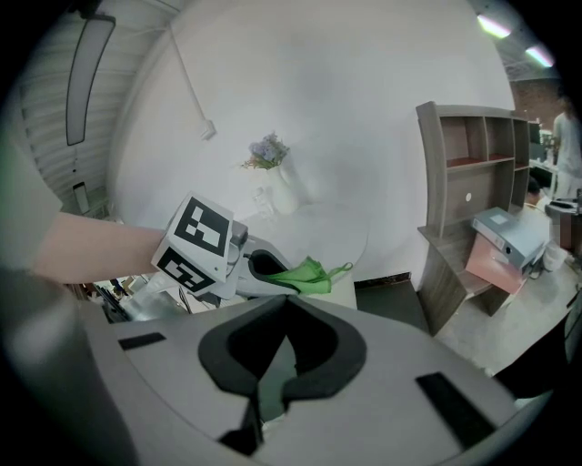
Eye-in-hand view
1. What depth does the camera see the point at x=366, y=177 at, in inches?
22.2 inches
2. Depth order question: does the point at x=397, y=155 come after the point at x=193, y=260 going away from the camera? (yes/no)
yes
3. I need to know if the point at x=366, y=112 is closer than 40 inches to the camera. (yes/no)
yes
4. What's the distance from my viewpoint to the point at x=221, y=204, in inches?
33.7 inches
